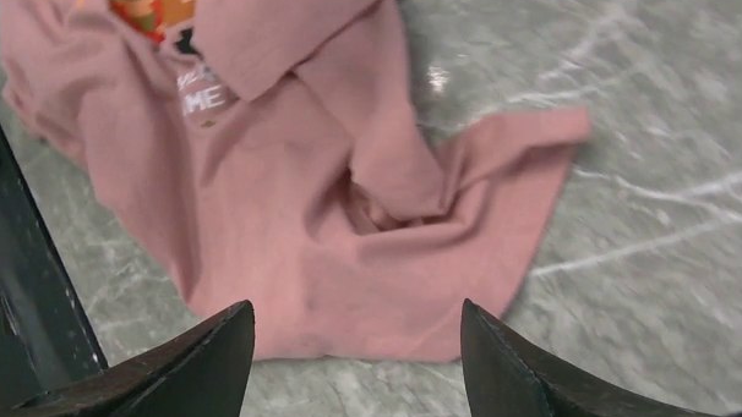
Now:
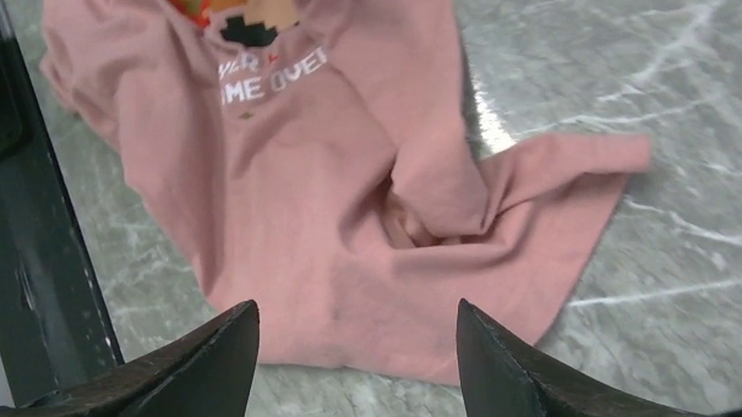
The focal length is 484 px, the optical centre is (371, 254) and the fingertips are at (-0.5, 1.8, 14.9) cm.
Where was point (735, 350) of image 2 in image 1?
[686, 299]
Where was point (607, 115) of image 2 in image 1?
[550, 91]
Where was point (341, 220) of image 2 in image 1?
[305, 214]
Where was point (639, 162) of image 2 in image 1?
[581, 132]
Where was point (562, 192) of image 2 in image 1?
[513, 168]
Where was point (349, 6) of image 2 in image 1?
[295, 10]
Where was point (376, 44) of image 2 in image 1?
[325, 44]
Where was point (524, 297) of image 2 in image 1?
[487, 271]
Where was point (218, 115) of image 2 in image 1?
[181, 126]
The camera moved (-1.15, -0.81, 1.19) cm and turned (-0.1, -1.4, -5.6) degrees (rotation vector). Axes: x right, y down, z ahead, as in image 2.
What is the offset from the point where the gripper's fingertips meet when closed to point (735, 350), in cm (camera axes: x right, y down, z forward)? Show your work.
Match in image 1: (686, 299)
Lens distortion: small
Without the rotation = (686, 299) rotated by (0.1, 1.4, 5.6) degrees = (697, 330)
Disparity in x = 697 - 735 = -38 px
Pixels from centre = 697 - 371 = 326 px
Depth = (focal length * move right - pixels from centre * move ahead) / disparity = (484 * (-1.15) - 326 * 1.19) / (-38) = (-556.6 - 387.94) / (-38) = -944.54 / (-38) = 24.9 cm
Right of the camera: about 19.0 cm
Down from the camera: about 5.0 cm
Offset = (right, down, depth) - fingertips = (19.0, 5.0, 24.9) - (-0.5, 1.8, 14.9) = (19.5, 3.2, 10.0) cm
Between the fingers? no
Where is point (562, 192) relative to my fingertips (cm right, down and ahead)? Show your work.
Match in image 1: (513, 168)
Lens distortion: small
Without the rotation = (513, 168) rotated by (0.1, 1.4, 5.6) degrees = (534, 181)
Disparity in x = 534 - 562 = -28 px
Pixels from centre = 534 - 371 = 163 px
Depth = (focal length * move right - pixels from centre * move ahead) / disparity = (484 * (-1.15) - 163 * 1.19) / (-28) = (-556.6 - 193.97) / (-28) = -750.57 / (-28) = 26.8 cm
Right of the camera = (x - centre x) * depth / focal length = (562 - 371) * 26.8 / 484 = 10.6 cm
Down from the camera = (y - centre y) * depth / focal length = (192 - 254) * 26.8 / 484 = -3.4 cm
Offset = (right, down, depth) - fingertips = (10.6, -3.4, 26.8) - (-0.5, 1.8, 14.9) = (11.1, -5.2, 11.9) cm
Between the fingers? no
